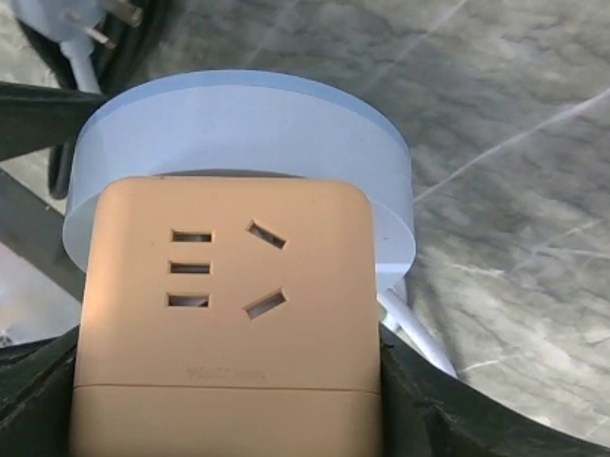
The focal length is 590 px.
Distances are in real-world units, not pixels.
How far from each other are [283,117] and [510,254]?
0.106 metres

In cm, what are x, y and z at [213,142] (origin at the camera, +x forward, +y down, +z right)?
(12.8, -1.9, -2.0)

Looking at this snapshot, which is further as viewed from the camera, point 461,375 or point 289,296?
point 461,375

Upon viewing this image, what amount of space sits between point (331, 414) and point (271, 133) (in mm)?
63

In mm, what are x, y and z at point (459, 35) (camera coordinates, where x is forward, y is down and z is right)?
(163, -52, 41)

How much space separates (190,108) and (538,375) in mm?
175

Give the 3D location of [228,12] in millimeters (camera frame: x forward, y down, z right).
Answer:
(203, -74, -27)

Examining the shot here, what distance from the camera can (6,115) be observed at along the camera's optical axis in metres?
0.162

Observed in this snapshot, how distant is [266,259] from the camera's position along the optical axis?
109 mm

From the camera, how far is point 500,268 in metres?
0.209

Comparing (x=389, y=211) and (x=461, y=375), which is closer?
(x=389, y=211)

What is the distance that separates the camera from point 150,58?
243mm

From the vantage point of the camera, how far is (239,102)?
0.436 feet

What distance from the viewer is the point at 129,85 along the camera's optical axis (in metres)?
0.262

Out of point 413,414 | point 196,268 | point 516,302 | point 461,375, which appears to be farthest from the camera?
point 461,375

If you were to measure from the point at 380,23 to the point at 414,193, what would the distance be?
0.200 feet

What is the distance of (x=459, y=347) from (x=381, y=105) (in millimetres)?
114

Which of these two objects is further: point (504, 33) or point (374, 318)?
point (504, 33)

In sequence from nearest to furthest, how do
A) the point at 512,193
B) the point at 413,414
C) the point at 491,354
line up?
the point at 413,414 → the point at 512,193 → the point at 491,354

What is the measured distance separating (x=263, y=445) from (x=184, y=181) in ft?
0.169

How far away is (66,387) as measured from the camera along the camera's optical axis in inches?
4.06

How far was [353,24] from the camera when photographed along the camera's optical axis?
0.179 meters

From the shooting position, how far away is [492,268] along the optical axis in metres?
0.211
